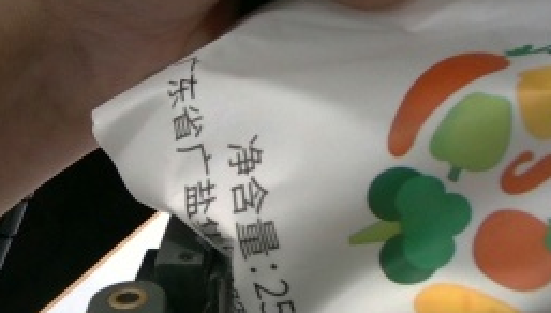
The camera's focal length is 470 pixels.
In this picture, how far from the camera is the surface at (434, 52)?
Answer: 0.074 m
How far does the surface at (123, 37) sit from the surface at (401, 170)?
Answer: 0.077 m
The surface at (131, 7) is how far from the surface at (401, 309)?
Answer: 0.085 m
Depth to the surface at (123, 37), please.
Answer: 0.112 m
